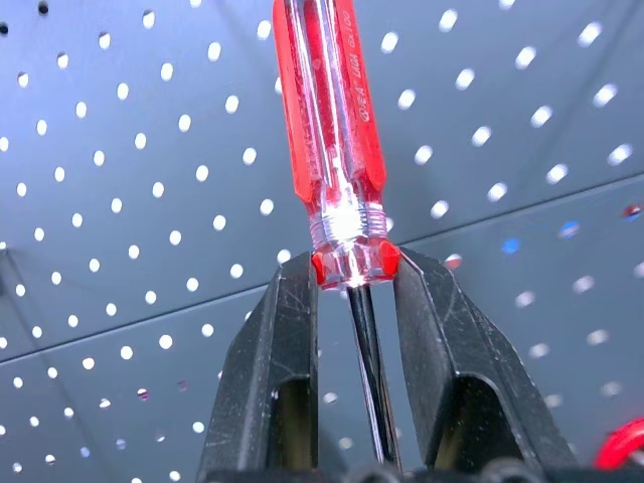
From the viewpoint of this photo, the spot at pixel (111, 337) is 21.0 cm away.
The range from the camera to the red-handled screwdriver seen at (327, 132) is 10.4 cm.
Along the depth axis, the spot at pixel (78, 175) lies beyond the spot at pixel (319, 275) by 9.5 cm.
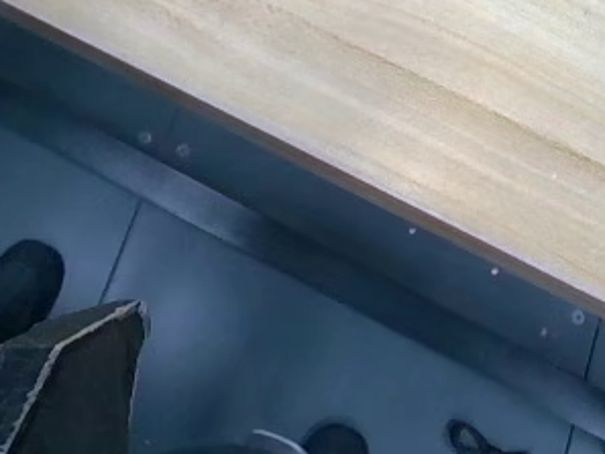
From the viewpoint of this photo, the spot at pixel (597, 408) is 72.3 cm away.
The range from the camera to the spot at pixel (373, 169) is 22.7 cm.
